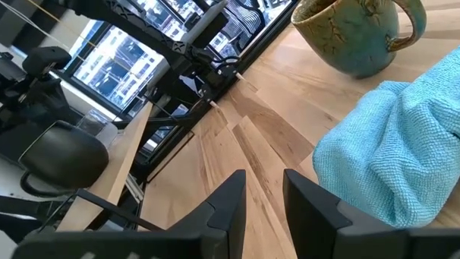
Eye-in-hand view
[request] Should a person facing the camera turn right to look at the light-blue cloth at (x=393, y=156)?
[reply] No
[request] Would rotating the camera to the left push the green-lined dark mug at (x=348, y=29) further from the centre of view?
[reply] Yes
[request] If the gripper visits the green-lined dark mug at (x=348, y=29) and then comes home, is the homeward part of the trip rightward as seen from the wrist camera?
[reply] No
